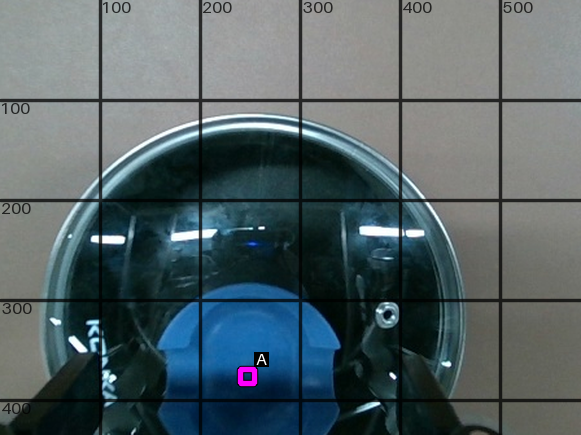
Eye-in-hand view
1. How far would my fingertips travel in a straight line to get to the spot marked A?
0.9 centimetres.
